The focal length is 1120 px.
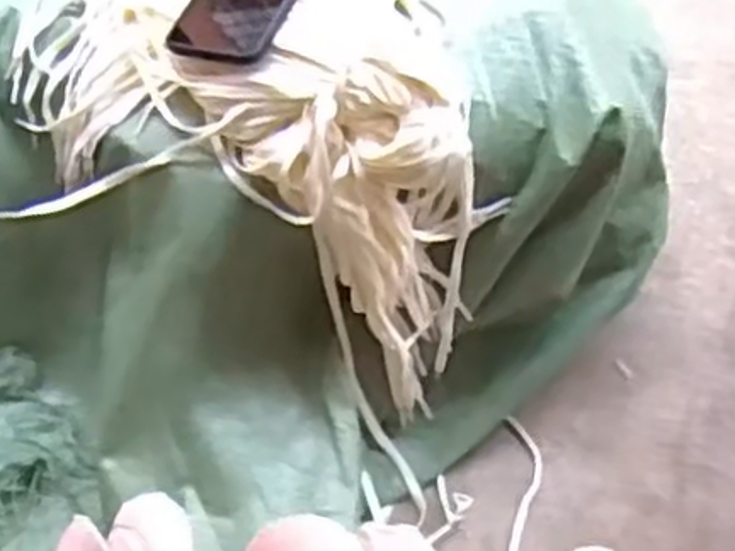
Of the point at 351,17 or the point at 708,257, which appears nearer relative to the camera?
the point at 351,17

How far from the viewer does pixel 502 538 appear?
37.83 inches

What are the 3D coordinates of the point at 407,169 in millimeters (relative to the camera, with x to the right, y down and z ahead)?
(28, -76, 800)

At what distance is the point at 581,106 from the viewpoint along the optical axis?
862 mm

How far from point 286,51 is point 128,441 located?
335mm

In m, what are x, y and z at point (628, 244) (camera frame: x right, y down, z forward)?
(0.221, -0.027, 0.978)

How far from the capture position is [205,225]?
32.73 inches

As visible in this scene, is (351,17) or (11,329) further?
(11,329)

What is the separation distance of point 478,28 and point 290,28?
15.7cm

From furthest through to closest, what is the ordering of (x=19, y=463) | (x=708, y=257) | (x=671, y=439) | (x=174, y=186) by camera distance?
(x=708, y=257) → (x=671, y=439) → (x=19, y=463) → (x=174, y=186)

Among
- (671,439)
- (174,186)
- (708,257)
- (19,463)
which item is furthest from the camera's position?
(708,257)

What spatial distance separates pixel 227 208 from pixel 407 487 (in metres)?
0.311

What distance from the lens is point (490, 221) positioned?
0.896 m

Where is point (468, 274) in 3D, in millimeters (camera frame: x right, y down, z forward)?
(81, -1, 914)

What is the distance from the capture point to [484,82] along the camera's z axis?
87.2cm

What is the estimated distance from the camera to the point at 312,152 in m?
0.808

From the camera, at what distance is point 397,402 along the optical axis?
0.975 metres

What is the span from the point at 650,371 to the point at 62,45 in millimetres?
600

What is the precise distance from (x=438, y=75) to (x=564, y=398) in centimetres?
34.7

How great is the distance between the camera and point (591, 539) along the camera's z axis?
37.88 inches

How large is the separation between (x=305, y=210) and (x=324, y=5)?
0.522 feet

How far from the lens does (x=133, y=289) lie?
2.911 ft

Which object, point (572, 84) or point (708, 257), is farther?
point (708, 257)
